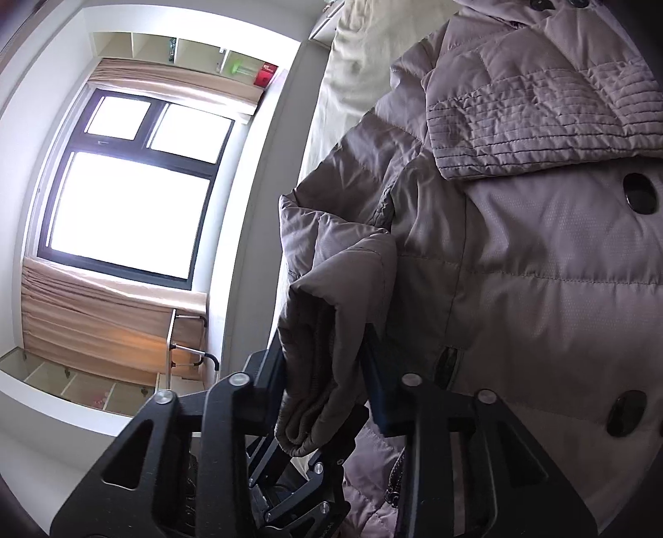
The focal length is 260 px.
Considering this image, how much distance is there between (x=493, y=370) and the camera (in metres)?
0.12

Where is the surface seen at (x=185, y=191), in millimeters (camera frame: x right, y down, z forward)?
(-1116, -626, 1785)

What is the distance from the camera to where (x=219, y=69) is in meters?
1.46

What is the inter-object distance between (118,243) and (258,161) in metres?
1.41

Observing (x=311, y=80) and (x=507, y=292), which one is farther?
(x=311, y=80)

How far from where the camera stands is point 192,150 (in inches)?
69.10

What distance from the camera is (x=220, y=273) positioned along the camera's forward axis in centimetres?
137.2

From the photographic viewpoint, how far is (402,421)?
0.211 feet

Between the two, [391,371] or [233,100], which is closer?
[391,371]

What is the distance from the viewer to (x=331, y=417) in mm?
101

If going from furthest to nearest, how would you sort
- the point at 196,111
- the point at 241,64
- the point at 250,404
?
1. the point at 196,111
2. the point at 241,64
3. the point at 250,404

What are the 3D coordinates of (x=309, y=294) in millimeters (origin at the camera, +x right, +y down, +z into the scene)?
(-5, 9, 95)

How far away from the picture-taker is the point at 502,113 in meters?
0.13

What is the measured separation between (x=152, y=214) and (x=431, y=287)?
211.6 cm

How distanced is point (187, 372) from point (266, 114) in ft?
5.96

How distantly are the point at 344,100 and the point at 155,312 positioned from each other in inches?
70.79

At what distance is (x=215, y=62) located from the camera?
141.3 cm

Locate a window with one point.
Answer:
[136,198]
